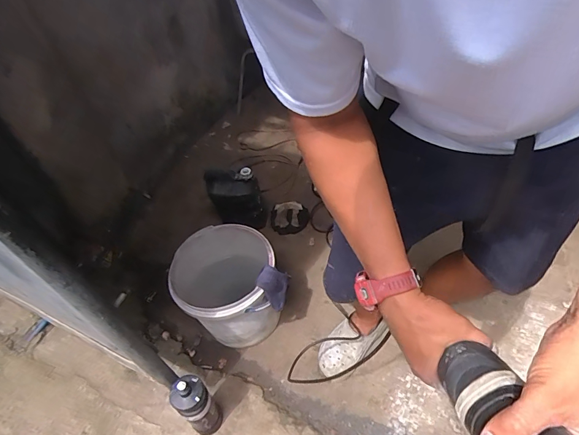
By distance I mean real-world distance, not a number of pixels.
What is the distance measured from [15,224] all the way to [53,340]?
98.7cm

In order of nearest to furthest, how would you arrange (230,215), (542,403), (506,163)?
(542,403)
(506,163)
(230,215)

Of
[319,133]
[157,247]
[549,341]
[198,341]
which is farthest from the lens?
[157,247]

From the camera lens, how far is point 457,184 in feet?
1.84

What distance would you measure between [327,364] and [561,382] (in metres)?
0.85

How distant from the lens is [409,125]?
1.730 feet

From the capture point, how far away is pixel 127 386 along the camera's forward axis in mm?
1112

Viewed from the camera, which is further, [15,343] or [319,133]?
[15,343]

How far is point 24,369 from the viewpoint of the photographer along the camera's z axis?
3.798 ft

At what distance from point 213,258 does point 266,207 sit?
0.55 m

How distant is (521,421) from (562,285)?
1117mm

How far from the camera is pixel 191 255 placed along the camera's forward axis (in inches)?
42.20

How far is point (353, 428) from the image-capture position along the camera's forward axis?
98.3 centimetres

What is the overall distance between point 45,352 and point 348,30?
4.534 ft

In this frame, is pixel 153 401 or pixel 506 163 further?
pixel 153 401

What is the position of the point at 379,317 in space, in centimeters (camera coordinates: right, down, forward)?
(27.1, 30.0, 108.4)

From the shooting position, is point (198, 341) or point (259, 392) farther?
point (198, 341)

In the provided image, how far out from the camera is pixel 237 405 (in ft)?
3.43

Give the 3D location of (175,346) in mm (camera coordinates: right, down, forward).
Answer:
(-373, 421, 1185)

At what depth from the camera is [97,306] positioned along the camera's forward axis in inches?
24.35

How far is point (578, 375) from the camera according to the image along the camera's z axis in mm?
266

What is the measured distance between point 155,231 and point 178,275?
62.7cm

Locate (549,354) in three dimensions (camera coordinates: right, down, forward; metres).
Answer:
(0.204, 0.107, 0.284)
